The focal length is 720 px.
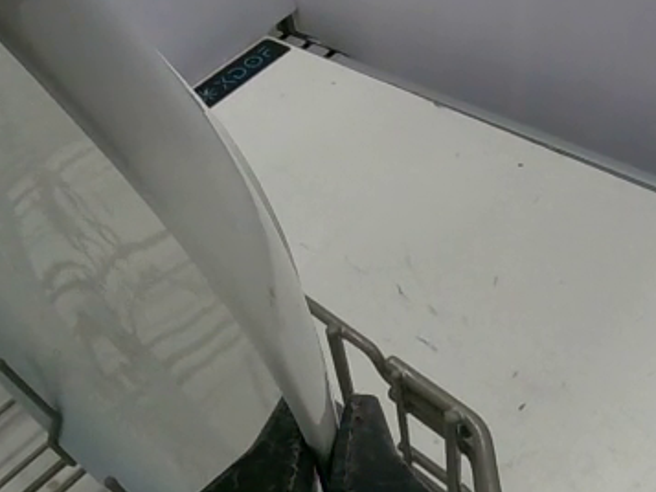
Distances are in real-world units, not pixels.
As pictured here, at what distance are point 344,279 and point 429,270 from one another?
0.06 m

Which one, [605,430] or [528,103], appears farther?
[528,103]

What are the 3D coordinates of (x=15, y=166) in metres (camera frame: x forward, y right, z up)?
(0.173, -0.072, 0.018)

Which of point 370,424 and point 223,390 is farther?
point 223,390

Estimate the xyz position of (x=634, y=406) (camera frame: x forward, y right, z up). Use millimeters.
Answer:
(375, 166, -86)

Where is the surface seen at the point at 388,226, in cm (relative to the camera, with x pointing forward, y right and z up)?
(49.5, 4.1, 1.2)

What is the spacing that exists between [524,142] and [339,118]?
146mm

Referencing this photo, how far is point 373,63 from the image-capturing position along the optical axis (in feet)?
2.21

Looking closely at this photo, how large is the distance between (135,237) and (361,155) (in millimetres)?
398

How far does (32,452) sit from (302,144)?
0.970 ft

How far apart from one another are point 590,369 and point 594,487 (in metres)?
0.07

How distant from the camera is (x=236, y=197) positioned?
10.0 centimetres

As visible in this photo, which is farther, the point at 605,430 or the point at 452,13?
the point at 452,13

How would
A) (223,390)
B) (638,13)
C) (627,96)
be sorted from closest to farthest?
(223,390), (638,13), (627,96)

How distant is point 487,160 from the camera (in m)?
0.53

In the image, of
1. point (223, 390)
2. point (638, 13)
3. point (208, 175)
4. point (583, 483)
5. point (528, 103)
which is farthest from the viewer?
point (528, 103)

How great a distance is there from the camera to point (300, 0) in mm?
696

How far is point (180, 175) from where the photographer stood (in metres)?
0.09

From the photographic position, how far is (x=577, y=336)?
1.349 ft

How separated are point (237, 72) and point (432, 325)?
12.78 inches

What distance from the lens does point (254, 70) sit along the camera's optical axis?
2.119 ft

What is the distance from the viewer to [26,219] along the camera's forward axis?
18.1 cm

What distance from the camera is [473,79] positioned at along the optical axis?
600mm
